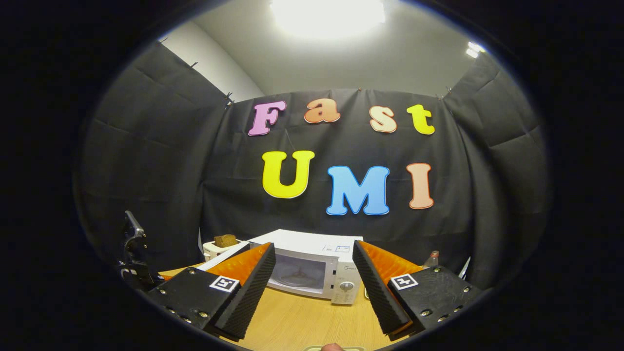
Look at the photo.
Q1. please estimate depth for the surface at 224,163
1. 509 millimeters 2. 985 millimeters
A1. 2

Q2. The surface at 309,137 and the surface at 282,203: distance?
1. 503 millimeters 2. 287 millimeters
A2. 1

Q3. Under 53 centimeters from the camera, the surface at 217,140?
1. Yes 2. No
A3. 2

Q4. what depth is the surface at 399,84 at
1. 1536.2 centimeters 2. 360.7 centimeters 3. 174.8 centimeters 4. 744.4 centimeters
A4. 3

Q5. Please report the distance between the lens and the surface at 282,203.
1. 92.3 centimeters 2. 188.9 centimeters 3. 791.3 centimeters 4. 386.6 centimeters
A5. 1

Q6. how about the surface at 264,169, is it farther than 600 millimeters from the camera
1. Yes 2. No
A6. 1

